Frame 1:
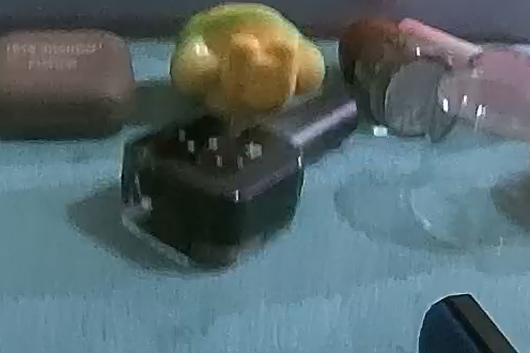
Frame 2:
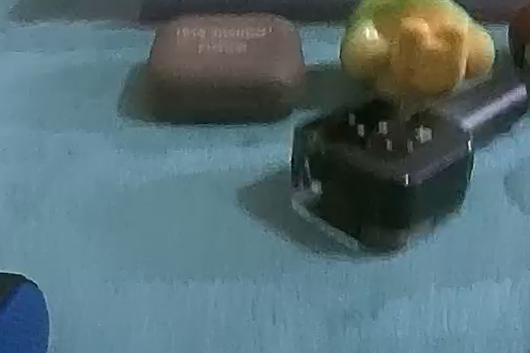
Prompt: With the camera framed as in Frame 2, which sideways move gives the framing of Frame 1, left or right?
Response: right

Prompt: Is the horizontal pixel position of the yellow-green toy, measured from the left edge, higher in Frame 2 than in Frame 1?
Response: yes

